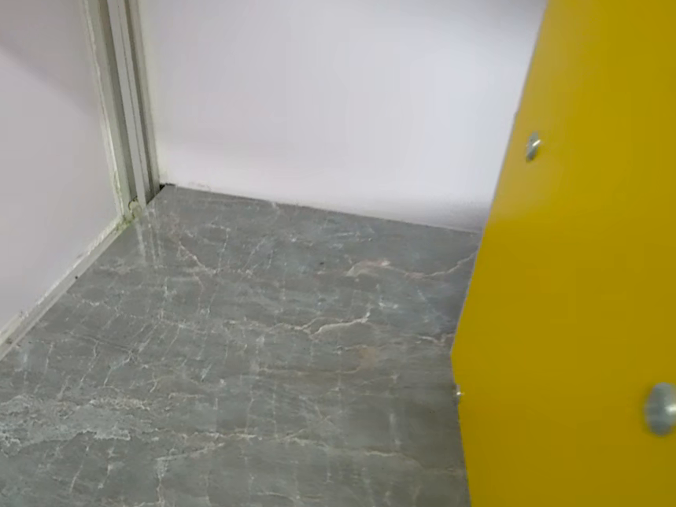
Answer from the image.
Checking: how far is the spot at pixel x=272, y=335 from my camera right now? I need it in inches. about 13.4 inches
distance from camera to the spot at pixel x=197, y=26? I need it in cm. about 44.7 centimetres
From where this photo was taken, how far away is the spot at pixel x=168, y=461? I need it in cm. about 25.4 centimetres
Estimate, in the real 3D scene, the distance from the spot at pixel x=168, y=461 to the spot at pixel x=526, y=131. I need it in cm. about 21.6 centimetres
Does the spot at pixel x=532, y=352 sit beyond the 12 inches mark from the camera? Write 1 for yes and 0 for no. 0
